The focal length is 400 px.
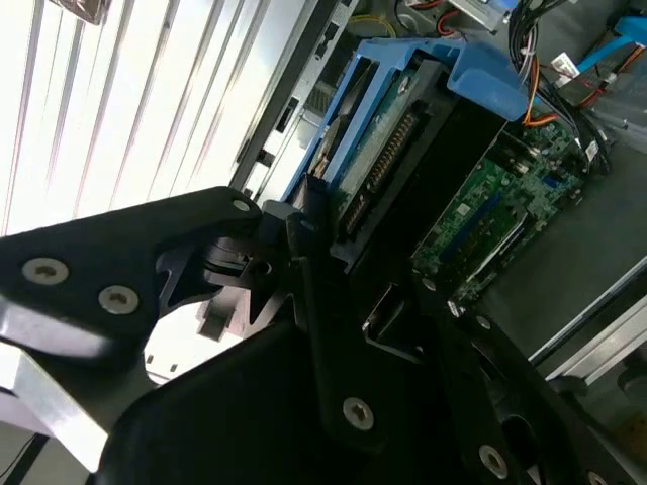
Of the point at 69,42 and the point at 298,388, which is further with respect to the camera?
the point at 69,42

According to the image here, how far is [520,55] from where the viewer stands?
352mm

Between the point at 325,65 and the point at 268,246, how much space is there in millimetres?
195

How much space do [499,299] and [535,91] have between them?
0.838 feet

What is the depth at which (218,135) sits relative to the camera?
46.3cm

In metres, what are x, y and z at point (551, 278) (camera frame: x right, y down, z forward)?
(0.252, 0.041, 0.436)

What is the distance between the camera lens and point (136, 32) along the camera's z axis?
1.346 feet

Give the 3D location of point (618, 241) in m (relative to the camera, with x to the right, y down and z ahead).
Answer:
(0.281, 0.001, 0.376)

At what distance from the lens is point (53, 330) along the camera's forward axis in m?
0.061

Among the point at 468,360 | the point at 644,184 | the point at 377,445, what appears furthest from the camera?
the point at 644,184

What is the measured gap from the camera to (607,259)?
1.239 feet

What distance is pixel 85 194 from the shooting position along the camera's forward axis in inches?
19.81

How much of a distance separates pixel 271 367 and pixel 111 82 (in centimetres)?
46.7

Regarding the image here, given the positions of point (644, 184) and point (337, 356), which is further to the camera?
point (644, 184)

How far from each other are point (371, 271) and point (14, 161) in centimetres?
53.9

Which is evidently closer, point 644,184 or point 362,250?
point 362,250

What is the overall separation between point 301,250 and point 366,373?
41 millimetres

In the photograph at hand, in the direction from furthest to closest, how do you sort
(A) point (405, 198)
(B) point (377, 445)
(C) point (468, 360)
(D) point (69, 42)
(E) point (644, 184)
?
(D) point (69, 42)
(E) point (644, 184)
(A) point (405, 198)
(C) point (468, 360)
(B) point (377, 445)

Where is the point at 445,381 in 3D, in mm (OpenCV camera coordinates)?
(25, 29, 81)

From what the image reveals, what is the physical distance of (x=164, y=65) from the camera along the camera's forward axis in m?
0.426

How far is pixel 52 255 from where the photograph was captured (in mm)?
70

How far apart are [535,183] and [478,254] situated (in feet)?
0.366

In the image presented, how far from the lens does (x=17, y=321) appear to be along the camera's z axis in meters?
0.061
